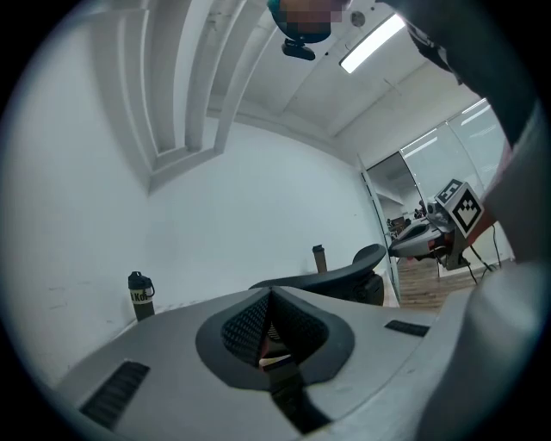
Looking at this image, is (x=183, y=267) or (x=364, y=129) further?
(x=364, y=129)

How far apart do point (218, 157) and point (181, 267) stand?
89.7 cm

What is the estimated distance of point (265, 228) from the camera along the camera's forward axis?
1.018 metres

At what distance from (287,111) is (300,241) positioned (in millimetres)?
2296

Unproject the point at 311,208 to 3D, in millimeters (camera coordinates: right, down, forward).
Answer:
(372, -123, 1339)

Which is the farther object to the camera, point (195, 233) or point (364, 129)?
point (364, 129)

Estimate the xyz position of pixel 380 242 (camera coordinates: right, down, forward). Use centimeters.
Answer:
(198.1, 41.6, 204.4)

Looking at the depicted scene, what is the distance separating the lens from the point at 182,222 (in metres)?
0.738

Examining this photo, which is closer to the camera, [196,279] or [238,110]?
[196,279]

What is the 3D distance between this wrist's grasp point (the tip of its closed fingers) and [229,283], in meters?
0.813

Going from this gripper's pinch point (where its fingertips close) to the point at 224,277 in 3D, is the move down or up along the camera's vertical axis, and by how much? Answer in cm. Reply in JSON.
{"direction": "down", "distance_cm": 31.7}

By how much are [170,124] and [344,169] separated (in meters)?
2.487

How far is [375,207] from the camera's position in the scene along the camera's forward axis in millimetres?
2282

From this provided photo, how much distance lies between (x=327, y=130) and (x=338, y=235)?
2.423 meters

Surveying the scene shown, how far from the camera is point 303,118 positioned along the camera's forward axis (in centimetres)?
211.2

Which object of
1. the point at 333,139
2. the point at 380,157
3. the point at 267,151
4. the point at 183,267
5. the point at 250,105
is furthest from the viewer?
the point at 333,139

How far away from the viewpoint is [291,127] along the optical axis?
1.871 m

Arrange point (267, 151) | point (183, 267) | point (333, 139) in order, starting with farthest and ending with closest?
point (333, 139)
point (267, 151)
point (183, 267)

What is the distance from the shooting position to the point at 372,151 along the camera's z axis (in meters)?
2.087

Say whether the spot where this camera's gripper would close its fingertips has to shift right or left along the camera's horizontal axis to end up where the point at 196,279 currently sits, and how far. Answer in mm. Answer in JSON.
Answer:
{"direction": "left", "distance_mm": 492}

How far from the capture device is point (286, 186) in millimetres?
1263

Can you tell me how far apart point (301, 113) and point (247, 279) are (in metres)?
2.751

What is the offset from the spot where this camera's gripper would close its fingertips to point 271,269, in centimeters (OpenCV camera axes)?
(-4.0, 31.3, 82.9)

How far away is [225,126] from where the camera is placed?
2.562 ft

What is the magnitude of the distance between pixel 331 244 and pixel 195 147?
5.192 feet

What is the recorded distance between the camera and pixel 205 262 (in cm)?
74.0

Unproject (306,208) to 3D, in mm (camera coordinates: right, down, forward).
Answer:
(319, -129, 1313)
